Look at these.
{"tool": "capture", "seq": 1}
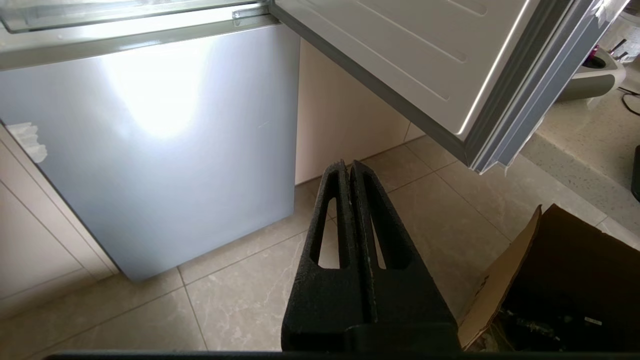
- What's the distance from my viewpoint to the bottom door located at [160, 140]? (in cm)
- approximately 76.6 centimeters
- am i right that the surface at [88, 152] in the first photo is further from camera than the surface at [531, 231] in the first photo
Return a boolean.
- false
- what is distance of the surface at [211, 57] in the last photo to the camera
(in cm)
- approximately 70.3 centimeters
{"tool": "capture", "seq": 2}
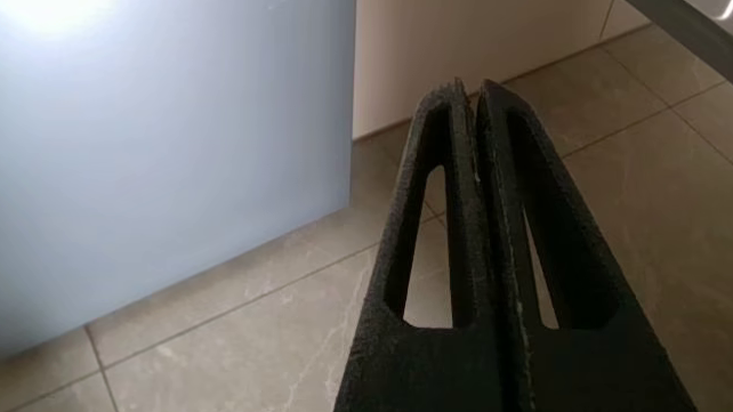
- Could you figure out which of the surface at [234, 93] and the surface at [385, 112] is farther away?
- the surface at [385, 112]
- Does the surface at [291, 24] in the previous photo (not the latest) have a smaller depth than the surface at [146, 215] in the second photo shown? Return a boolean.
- true
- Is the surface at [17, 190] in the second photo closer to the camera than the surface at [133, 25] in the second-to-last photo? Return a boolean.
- false
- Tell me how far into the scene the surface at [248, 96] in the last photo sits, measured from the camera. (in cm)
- approximately 99.1 centimeters
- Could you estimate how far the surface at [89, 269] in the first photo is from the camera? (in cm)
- approximately 103.3 centimeters
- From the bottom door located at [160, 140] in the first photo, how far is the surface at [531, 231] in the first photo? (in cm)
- approximately 101.8 centimeters
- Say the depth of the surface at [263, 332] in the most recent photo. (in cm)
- approximately 120.9 centimeters
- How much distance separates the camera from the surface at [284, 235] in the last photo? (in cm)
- approximately 130.9 centimeters
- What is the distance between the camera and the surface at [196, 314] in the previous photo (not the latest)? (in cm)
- approximately 104.8 centimeters
